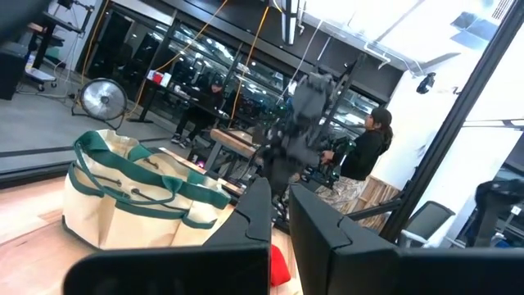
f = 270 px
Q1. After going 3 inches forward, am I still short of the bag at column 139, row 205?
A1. yes

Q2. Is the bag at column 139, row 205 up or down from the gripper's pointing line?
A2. down

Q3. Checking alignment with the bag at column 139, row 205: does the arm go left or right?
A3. left

